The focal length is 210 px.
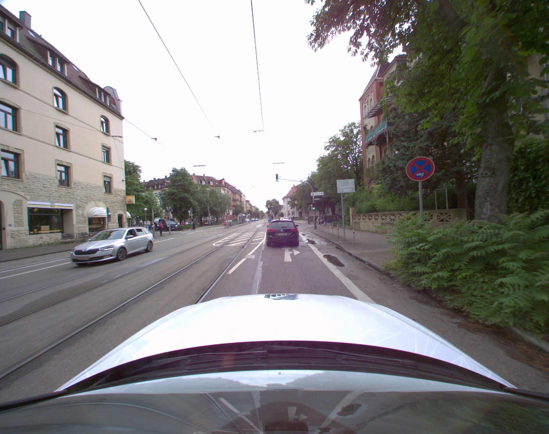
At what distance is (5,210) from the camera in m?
14.5

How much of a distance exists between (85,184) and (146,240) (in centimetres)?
1655

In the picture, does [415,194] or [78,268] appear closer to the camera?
[78,268]

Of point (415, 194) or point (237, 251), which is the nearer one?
point (237, 251)

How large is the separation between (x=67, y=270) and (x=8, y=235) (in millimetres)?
13079

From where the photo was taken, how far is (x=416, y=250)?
14.4 feet

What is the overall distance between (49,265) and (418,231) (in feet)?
49.4

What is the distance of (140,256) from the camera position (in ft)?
31.0

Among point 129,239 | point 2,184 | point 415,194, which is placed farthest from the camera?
point 2,184

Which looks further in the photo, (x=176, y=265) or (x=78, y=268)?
(x=78, y=268)

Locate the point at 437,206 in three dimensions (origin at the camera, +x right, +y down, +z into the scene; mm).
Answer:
(7588, -422, 9811)

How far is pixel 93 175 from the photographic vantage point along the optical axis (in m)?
22.0

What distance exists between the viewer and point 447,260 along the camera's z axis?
381 cm

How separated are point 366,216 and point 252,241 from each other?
30.4 ft

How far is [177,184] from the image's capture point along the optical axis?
4235cm

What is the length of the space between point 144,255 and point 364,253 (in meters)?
10.3

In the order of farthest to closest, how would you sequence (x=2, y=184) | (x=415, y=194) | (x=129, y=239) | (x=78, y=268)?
(x=2, y=184) > (x=415, y=194) > (x=129, y=239) > (x=78, y=268)

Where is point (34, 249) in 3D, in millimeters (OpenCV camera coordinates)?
(-17609, 2394, 14828)

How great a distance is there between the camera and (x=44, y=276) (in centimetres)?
698

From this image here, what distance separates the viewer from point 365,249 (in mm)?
9114

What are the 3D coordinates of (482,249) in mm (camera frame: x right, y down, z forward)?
(3468, 559, 3485)

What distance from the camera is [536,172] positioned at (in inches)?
208

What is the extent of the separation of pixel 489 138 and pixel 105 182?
31458 millimetres
